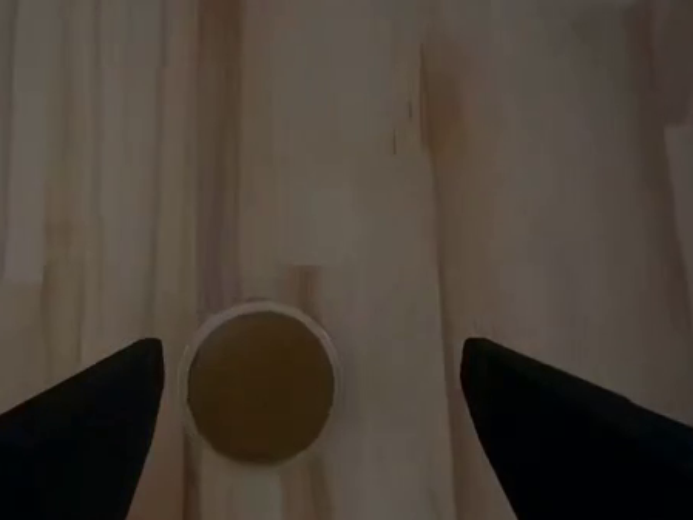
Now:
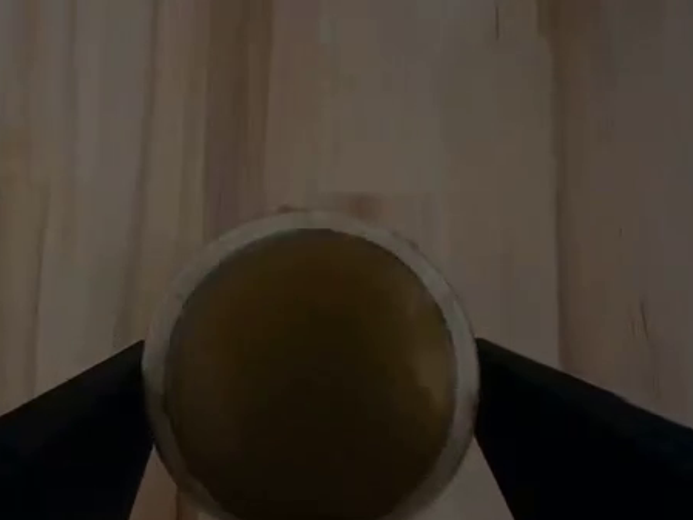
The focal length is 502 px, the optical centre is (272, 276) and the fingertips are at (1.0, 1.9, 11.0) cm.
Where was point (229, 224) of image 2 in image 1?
[215, 289]
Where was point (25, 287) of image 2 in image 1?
[70, 337]
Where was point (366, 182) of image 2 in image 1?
[309, 253]
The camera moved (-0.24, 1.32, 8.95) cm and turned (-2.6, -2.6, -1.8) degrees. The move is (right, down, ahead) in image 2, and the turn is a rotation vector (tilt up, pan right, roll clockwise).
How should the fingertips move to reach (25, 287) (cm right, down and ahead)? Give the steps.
In image 1: (70, 337)
Lens distortion: small
Without the rotation = (70, 337) rotated by (2.6, 2.6, 1.8) degrees = (95, 307)
Disparity in x = 95 - 25 = 70 px
Pixels from centre = 95 - 272 = -177 px
Depth = (focal length * move right - pixels from centre * move ahead) / disparity = (502 * (-0.24) - (-177) * 8.95) / 70 = (-120.48 - (-1584.15)) / 70 = 1463.67 / 70 = 20.9 cm
Right of the camera = (x - centre x) * depth / focal length = (25 - 272) * 20.9 / 502 = -10.3 cm
Down from the camera = (y - centre y) * depth / focal length = (287 - 276) * 20.9 / 502 = 0.5 cm
Offset = (right, down, depth) - fingertips = (-10.3, 0.5, 20.9) - (1.0, 1.9, 11.0) = (-11.3, -1.4, 9.9) cm
Would the fingertips close on that exact spot? no
